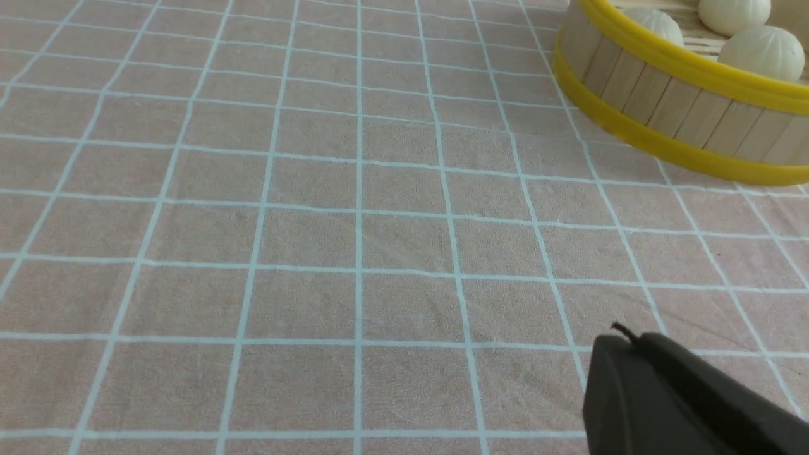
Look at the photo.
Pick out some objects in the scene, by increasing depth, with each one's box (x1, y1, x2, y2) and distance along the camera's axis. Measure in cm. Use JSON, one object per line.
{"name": "yellow-rimmed round basket", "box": [553, 0, 809, 186], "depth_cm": 34.6}
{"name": "white round object", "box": [623, 8, 684, 46], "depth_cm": 36.6}
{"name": "white round object", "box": [717, 25, 805, 82], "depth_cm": 36.7}

